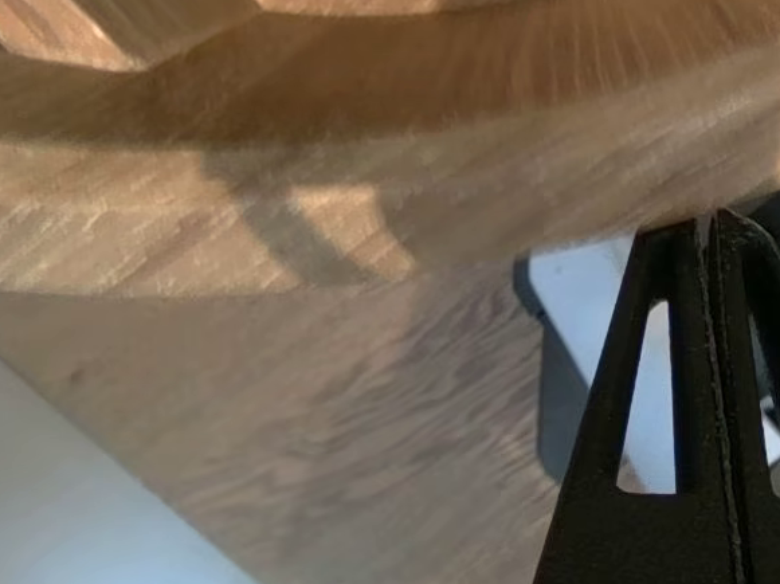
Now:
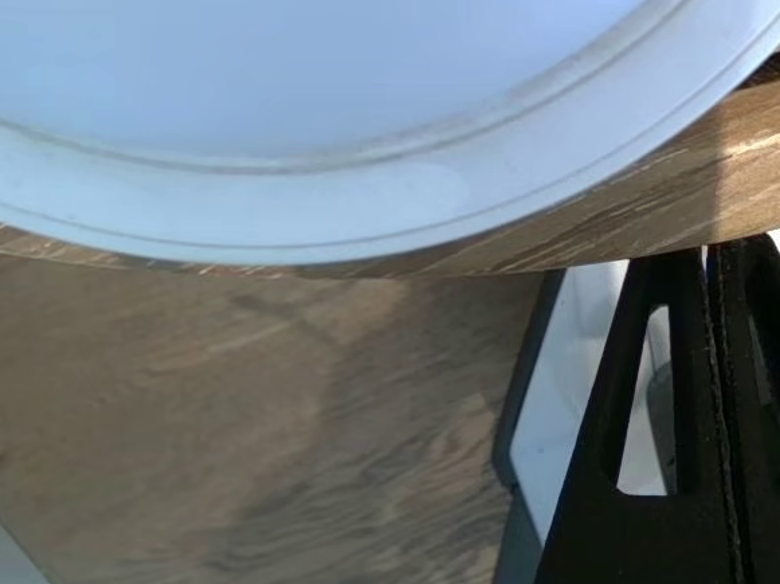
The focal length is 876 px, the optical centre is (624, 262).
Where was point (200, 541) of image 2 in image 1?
[276, 432]
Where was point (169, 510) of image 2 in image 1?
[241, 407]
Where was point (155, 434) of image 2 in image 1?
[211, 334]
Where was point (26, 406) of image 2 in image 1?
[86, 323]
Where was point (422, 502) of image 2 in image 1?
[479, 368]
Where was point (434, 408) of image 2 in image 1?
[473, 273]
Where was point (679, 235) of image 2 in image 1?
on the gripper
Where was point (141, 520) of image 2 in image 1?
[217, 419]
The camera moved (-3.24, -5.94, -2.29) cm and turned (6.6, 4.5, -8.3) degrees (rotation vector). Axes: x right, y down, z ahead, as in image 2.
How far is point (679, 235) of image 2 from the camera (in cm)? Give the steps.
Same point in image 1: it moves with the camera, so can't triangulate
Depth ~ 9.5 cm
